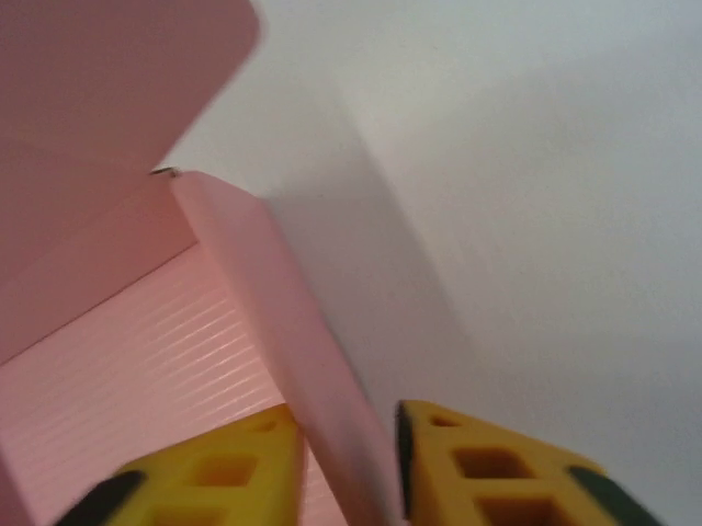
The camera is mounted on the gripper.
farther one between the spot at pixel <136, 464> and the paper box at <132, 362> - the paper box at <132, 362>
